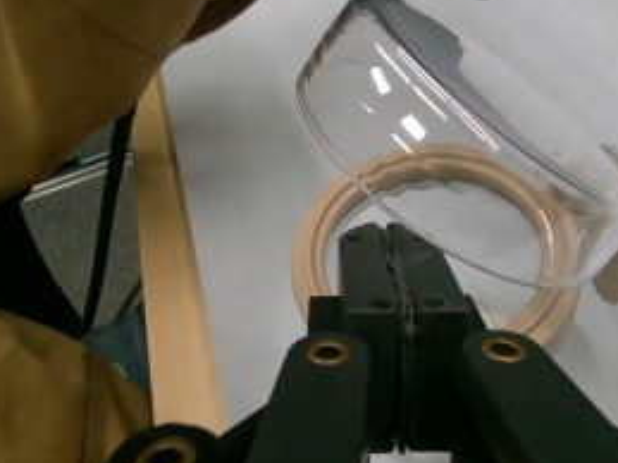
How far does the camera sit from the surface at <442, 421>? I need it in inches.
2.9 inches.
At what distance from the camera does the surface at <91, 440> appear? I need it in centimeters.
That's 25.4 centimeters.
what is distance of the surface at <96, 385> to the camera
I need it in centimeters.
Estimated at 28.3 centimeters.
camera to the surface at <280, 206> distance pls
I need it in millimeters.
283 millimeters, roughly.
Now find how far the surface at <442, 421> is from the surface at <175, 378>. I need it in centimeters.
19.0 centimeters or so.
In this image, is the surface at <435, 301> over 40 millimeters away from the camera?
Yes
